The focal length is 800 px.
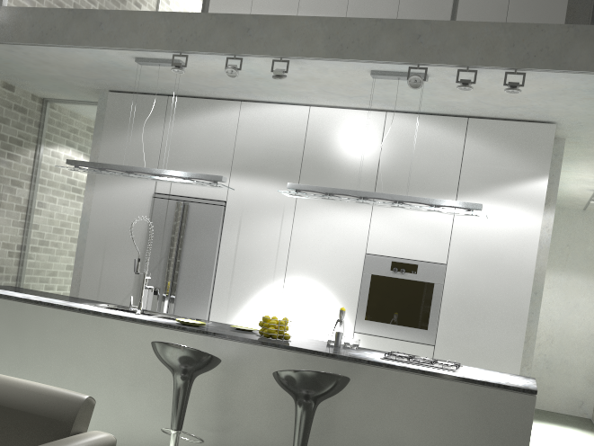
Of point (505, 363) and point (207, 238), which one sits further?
point (207, 238)

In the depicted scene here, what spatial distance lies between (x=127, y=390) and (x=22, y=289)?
69.6 inches

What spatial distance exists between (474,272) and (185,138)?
295 cm

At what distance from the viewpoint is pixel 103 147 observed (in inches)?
310

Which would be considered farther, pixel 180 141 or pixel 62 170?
pixel 62 170

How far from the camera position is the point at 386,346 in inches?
273

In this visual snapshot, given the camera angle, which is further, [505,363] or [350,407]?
[505,363]

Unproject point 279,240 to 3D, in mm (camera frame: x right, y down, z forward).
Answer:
(-158, 161, 7298)

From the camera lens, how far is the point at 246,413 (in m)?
5.25

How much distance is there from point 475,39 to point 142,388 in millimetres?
3284

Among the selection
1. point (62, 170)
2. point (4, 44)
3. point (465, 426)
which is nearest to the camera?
point (465, 426)

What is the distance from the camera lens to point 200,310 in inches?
291

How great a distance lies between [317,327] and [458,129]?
6.89 ft

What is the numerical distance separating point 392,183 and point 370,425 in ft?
8.66

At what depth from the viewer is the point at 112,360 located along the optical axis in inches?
219

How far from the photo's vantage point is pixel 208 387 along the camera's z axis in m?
5.34

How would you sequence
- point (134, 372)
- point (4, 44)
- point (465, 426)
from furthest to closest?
point (4, 44) → point (134, 372) → point (465, 426)

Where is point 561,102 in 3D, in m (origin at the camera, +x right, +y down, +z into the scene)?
(1.96, -0.89, 6.16)

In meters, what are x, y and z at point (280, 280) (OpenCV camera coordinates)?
(-0.15, 0.53, 7.26)

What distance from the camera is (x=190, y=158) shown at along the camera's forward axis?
7.62m

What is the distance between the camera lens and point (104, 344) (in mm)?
5580

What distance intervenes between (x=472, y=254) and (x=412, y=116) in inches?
51.3

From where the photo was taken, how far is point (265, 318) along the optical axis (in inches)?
220
